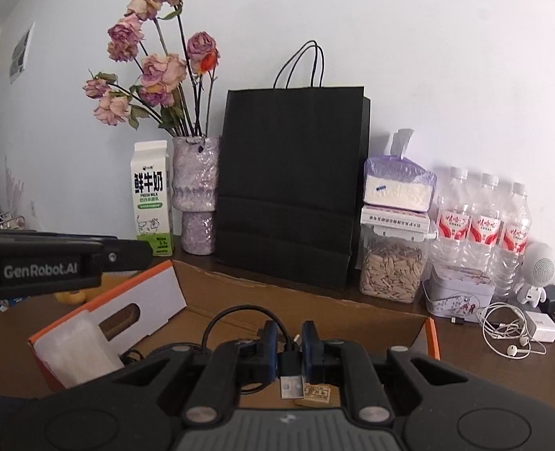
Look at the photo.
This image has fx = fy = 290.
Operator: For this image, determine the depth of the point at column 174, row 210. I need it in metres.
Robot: Approximately 0.624 m.
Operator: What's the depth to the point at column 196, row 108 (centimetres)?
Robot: Its depth is about 48.8 cm.
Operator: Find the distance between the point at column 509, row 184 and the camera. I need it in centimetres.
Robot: The camera is 40.1 cm from the point at column 509, row 184.
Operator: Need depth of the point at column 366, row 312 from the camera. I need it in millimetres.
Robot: Close to 286 mm.
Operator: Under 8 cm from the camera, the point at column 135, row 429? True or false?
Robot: True.
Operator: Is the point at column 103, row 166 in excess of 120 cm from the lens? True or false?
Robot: False.
